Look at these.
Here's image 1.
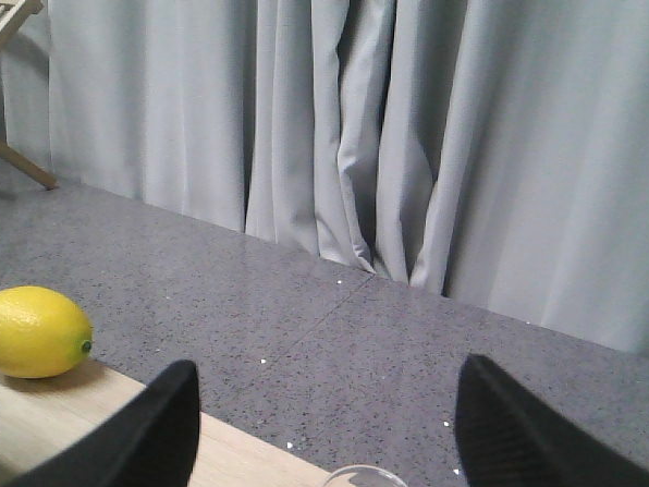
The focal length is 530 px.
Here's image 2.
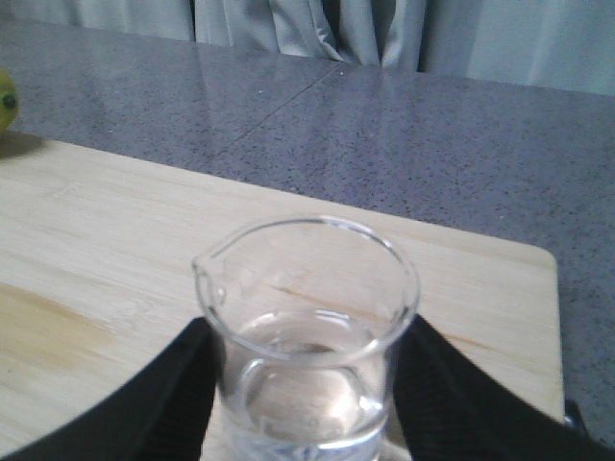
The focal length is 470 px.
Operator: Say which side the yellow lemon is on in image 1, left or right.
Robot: Left.
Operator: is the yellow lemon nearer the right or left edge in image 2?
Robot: Left.
